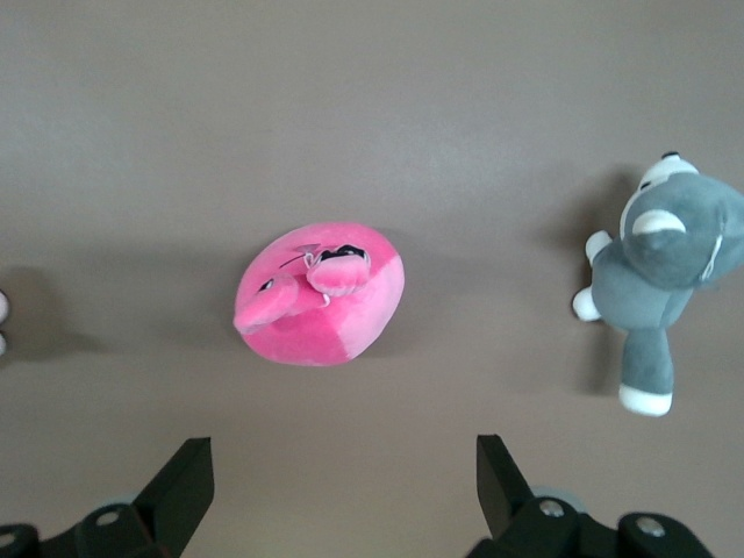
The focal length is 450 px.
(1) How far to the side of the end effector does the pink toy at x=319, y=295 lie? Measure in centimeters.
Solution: Left: 3.6 cm.
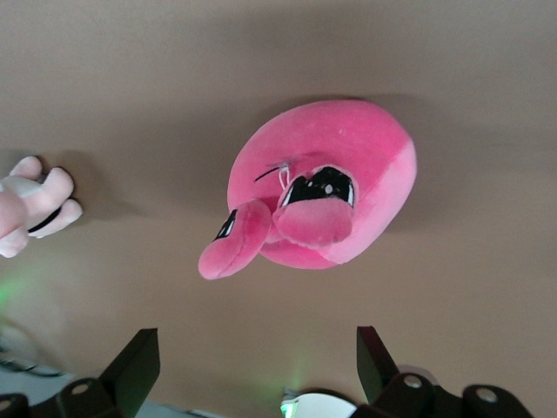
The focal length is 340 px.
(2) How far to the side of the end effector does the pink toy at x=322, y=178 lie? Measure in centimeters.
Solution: Right: 3.7 cm.
